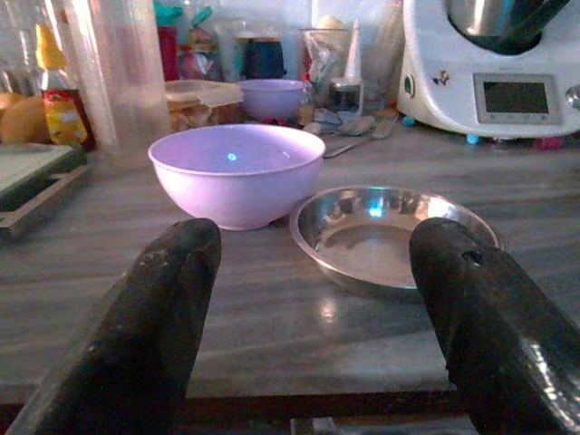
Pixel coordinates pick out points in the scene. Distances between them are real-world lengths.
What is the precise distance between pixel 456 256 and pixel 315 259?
0.144m

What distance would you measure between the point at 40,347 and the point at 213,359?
91 millimetres

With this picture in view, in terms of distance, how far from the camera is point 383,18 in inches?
27.52

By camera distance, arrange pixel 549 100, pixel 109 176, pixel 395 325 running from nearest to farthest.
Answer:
pixel 395 325, pixel 109 176, pixel 549 100

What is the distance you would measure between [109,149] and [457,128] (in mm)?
453

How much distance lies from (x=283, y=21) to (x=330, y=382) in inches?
27.89

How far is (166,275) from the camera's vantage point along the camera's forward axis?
6.8cm

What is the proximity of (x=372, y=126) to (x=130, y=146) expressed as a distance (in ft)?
1.190

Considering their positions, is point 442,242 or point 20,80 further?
point 20,80

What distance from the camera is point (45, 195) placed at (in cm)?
32.4

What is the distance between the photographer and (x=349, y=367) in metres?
0.182

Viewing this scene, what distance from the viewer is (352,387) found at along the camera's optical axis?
0.571 ft

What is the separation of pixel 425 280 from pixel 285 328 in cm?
12.4

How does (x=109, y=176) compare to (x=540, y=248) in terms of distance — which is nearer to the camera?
(x=540, y=248)

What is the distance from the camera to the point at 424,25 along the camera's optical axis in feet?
1.830

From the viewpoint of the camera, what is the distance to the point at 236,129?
35.7 cm

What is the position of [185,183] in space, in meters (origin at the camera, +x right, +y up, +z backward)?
(-0.074, 0.023, -0.255)

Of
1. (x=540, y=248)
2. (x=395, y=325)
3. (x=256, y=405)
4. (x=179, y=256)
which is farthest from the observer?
(x=540, y=248)

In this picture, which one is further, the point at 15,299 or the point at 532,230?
the point at 532,230

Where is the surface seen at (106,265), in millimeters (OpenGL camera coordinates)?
(-129, -33, -256)

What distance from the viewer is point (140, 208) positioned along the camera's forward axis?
0.333 meters

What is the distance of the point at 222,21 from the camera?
0.697 meters

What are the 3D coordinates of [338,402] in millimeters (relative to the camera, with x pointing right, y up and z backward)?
(22, -88, -175)
